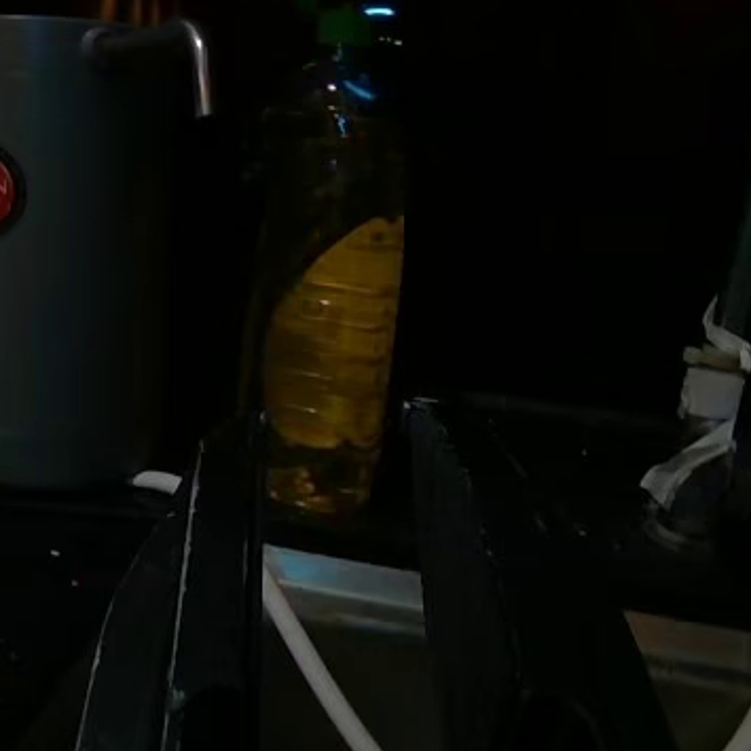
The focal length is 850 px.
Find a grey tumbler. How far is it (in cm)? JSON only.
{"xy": [60, 117], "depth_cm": 39.1}
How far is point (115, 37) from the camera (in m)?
0.376
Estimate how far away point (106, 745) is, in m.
0.062
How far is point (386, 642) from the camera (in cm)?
40.6
